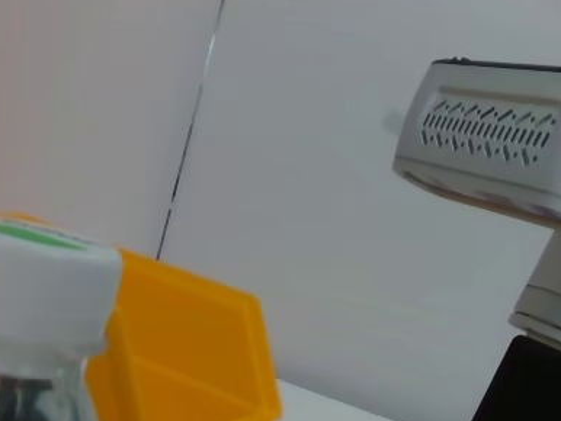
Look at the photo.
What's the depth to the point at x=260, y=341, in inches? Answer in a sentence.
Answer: The distance between the lens and the point at x=260, y=341 is 19.6 inches.
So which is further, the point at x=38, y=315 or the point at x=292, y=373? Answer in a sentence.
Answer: Between the point at x=38, y=315 and the point at x=292, y=373, the more distant from the lens is the point at x=292, y=373.
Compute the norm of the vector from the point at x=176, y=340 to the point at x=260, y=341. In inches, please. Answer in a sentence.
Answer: The vector from the point at x=176, y=340 to the point at x=260, y=341 has a length of 1.9 inches.
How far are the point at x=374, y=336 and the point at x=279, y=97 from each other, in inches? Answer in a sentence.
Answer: The 3D distance between the point at x=374, y=336 and the point at x=279, y=97 comes to 9.4 inches.
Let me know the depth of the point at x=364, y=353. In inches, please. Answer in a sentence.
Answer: The point at x=364, y=353 sits 32.4 inches from the camera.
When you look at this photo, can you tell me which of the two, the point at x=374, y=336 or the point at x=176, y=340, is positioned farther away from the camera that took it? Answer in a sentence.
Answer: Comparing how far the point at x=374, y=336 and the point at x=176, y=340 are from the camera, the farther is the point at x=374, y=336.
